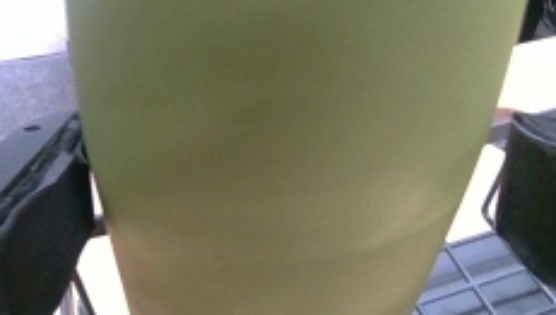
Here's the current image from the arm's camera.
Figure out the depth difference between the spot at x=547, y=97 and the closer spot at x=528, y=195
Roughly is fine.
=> 31 cm
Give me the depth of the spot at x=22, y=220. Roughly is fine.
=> 7 cm
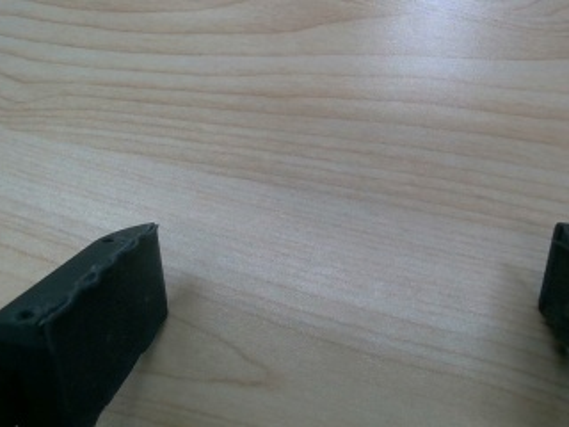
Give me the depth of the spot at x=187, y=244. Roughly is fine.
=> 13 cm
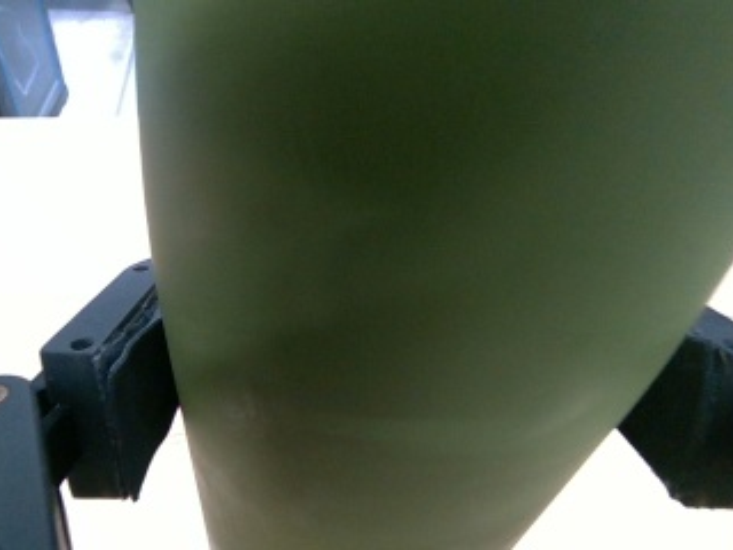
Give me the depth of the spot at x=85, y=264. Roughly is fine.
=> 25 cm
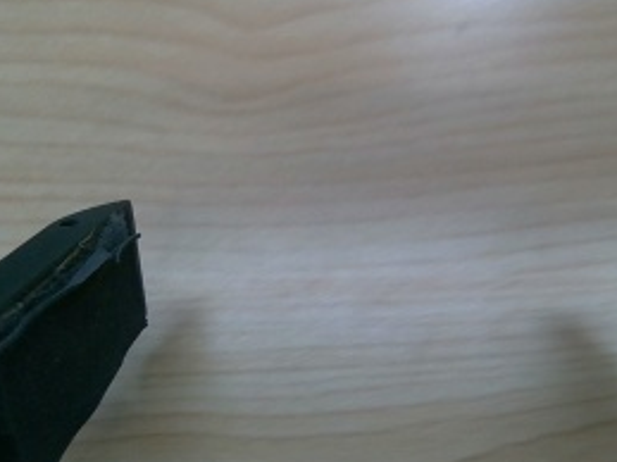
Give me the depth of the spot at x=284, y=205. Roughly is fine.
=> 12 cm
